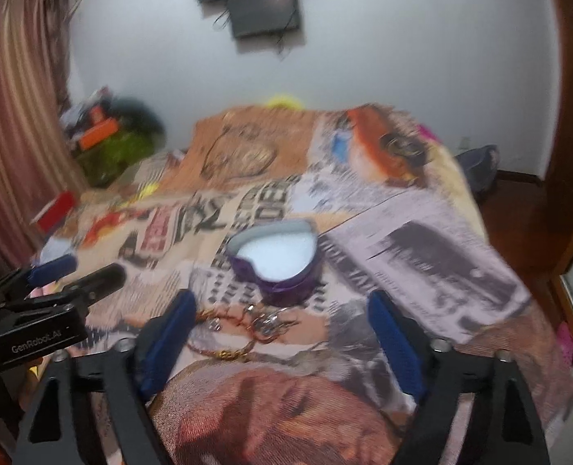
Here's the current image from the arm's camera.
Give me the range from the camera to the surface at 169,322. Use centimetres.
8.6 centimetres

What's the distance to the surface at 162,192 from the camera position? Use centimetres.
61.2 centimetres

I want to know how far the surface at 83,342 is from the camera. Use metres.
0.202 metres

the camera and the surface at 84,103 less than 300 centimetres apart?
yes

